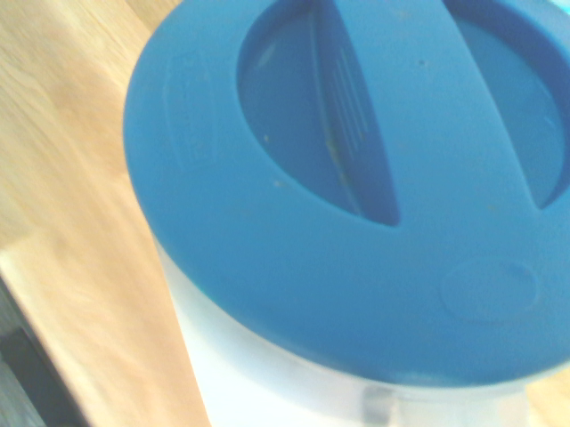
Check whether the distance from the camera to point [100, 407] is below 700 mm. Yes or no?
Yes.
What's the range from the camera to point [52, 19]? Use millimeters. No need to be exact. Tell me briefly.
I'd say 466 mm.
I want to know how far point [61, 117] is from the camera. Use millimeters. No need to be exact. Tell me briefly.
Maybe 442 mm.
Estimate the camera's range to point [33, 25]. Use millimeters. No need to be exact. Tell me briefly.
The depth is 464 mm.
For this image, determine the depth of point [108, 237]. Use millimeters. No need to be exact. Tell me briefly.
416 mm, roughly.
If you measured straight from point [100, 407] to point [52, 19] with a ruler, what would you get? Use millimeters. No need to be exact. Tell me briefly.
It's about 321 mm.
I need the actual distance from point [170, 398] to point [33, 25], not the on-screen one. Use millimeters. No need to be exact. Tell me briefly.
My estimate is 330 mm.
